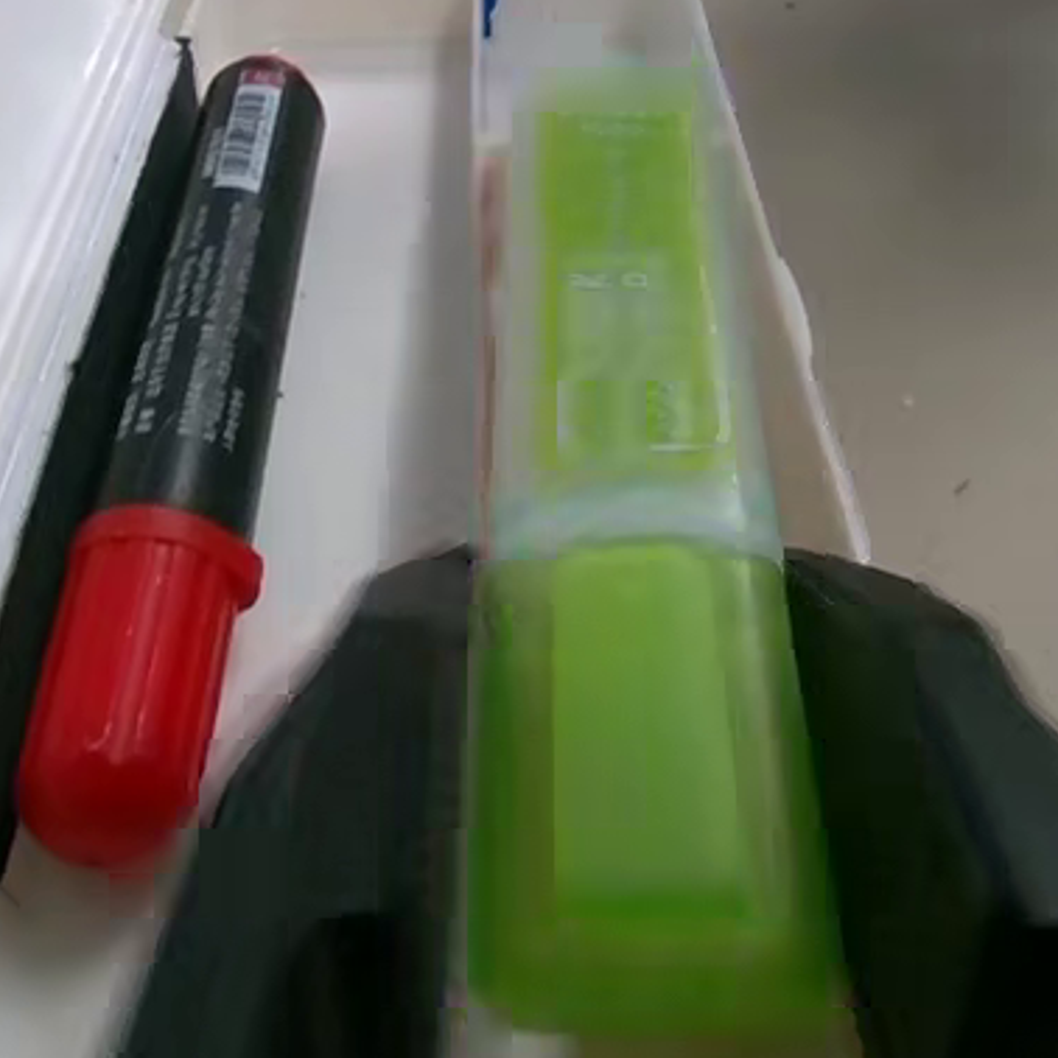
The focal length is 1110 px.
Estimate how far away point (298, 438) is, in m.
0.134
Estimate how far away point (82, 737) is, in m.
0.096
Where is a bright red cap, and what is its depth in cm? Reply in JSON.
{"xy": [160, 583], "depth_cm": 10.4}
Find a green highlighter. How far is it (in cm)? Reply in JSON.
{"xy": [647, 849], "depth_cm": 7.7}
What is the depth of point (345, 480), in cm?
12.9
